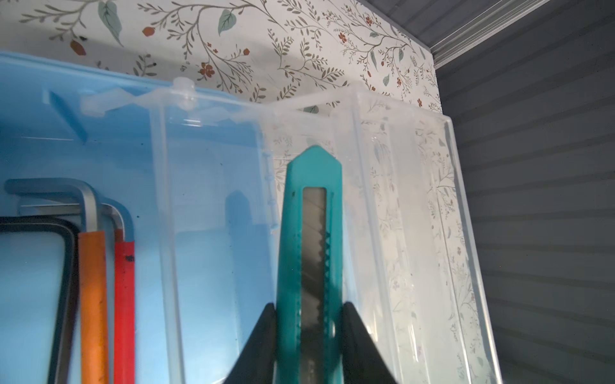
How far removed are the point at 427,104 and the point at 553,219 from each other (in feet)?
1.025

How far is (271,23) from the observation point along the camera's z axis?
9.98 inches

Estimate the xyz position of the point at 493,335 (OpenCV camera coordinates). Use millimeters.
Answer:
(423, 304, 490)

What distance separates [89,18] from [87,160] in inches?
4.00

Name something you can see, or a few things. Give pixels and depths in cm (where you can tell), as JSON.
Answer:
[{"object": "teal utility knife", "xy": [314, 233], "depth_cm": 8.5}, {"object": "clear insert tray", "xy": [199, 199]}]

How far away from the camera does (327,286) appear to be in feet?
0.266

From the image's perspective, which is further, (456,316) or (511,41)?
(511,41)

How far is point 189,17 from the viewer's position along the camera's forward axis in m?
0.200

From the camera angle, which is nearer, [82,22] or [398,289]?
[82,22]

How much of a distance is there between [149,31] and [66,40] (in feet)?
0.177

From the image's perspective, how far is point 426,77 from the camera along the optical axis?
47.6 cm

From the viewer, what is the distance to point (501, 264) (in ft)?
1.556

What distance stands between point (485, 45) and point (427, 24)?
0.143 m

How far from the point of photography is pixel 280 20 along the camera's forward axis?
26.2 centimetres

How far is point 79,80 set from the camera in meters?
0.099

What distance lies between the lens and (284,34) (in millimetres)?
263

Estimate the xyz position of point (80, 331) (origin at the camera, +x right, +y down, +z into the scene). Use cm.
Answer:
(-13.7, 7.8, 12.9)

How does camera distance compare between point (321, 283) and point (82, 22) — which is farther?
point (82, 22)
